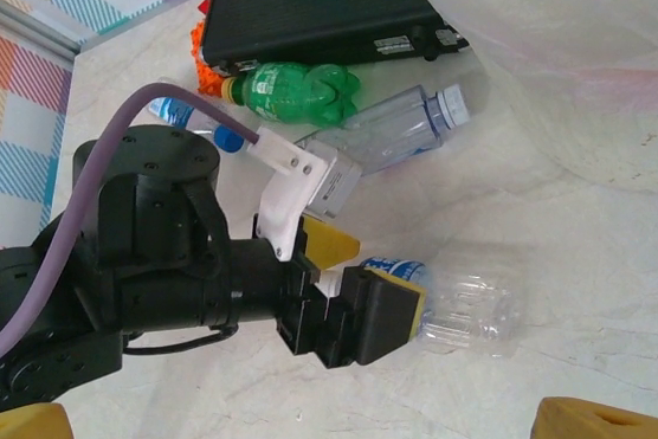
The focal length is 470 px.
**Estimate the real-world distance between the black case at (300, 13) and the green bottle at (289, 92). Answer in cm. Reply in plain English.**
Approximately 7.7cm.

**Determine whether the small bottle at (410, 124) or the black case at (300, 13) is closer to the camera. Reply in plain English.**
Closer: the small bottle

**How far is the green bottle at (289, 92) from where the picture was taken? Answer in cm. Reply in plain English.**
44.9cm from the camera.

**How wide is the green bottle at (289, 92), so I know how far to open the claw? Answer in cm. Reply in plain English.**
It's about 5.7cm across.

